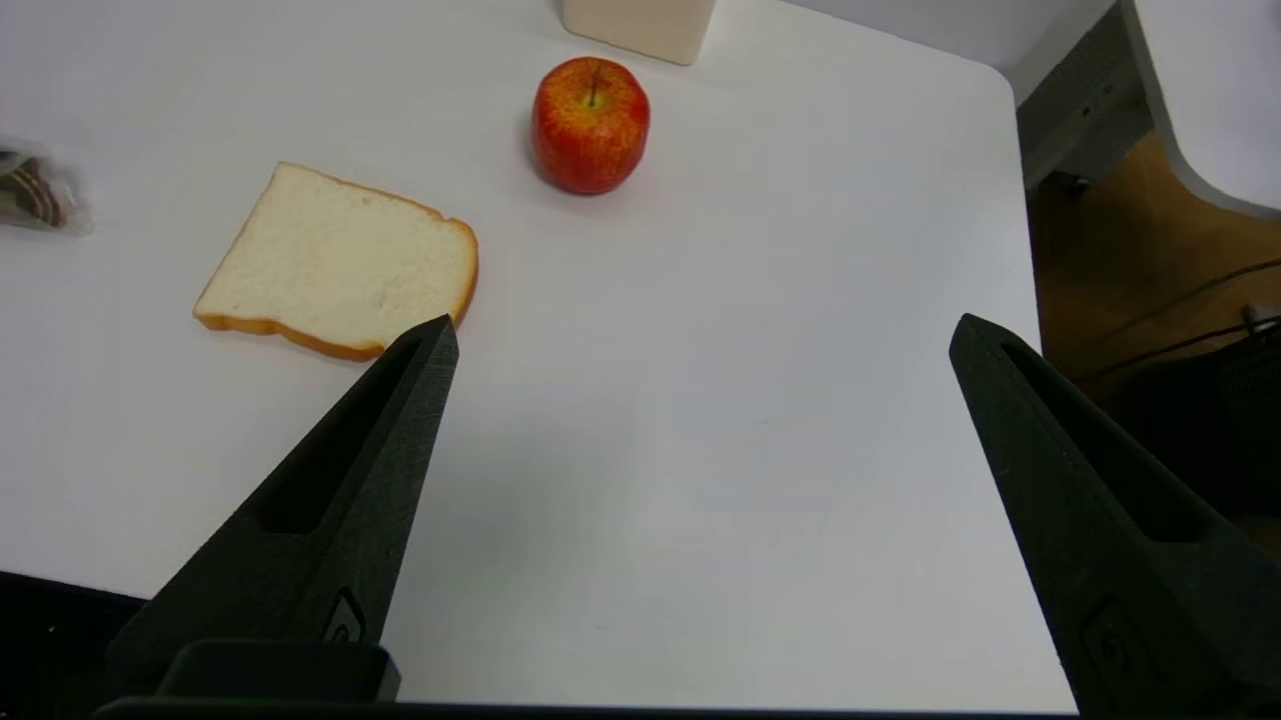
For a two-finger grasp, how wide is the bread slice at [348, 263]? 5.3 inches.
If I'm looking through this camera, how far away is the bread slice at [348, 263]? 14.6 inches.
